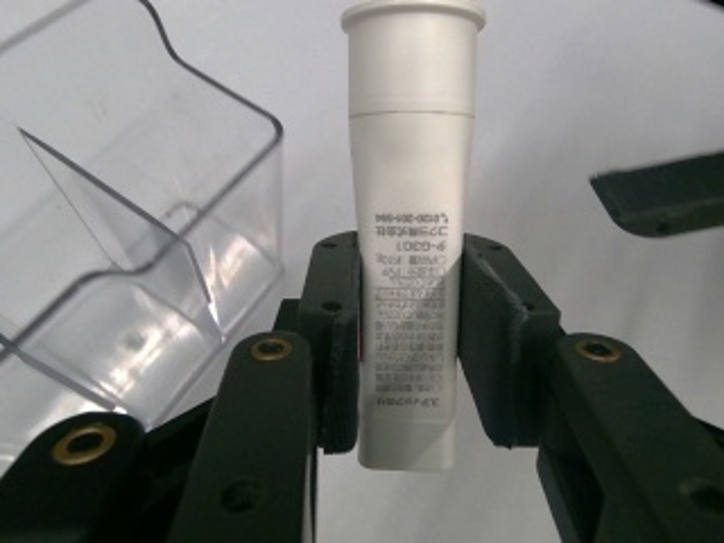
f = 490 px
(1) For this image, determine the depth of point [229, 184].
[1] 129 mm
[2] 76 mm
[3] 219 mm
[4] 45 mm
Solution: 1
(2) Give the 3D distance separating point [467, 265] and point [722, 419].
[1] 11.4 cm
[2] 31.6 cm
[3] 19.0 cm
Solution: 3
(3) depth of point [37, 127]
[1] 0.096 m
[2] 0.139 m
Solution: 2
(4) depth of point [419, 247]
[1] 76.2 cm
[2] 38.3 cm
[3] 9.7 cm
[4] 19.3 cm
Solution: 3
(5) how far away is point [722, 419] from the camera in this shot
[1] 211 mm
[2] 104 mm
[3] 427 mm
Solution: 1
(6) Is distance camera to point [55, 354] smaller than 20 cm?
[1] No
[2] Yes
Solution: 2
